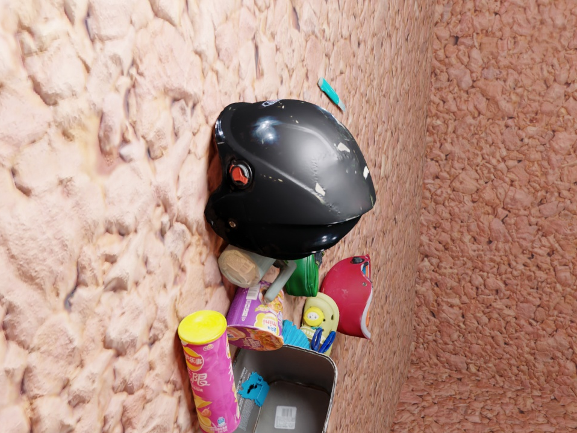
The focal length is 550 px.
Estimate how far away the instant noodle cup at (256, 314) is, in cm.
97.2
